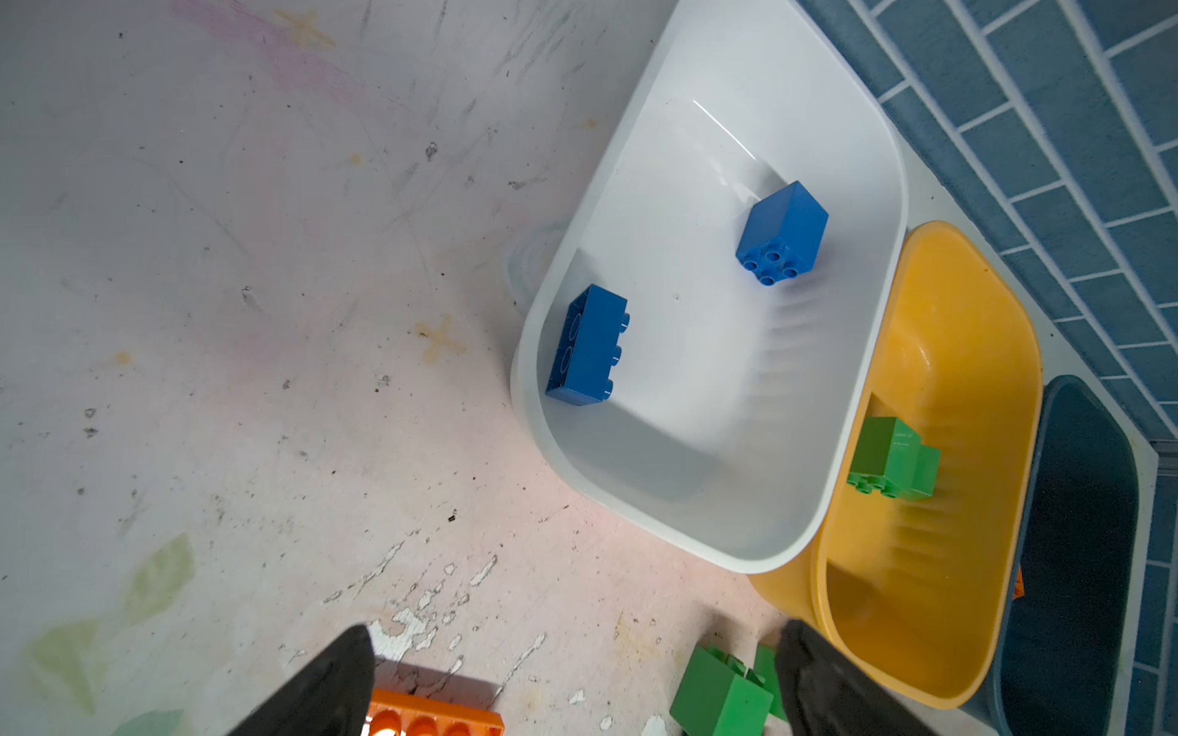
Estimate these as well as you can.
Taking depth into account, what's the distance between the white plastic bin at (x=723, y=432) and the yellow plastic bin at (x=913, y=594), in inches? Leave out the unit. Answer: 7.0
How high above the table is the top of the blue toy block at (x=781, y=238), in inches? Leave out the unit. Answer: 1.4
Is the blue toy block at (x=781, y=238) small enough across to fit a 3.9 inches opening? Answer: yes
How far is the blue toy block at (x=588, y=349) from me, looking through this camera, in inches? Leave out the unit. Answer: 7.3
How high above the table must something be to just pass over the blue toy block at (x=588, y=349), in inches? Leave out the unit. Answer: 1.3
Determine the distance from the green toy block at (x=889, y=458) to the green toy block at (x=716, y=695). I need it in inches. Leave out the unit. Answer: 6.7
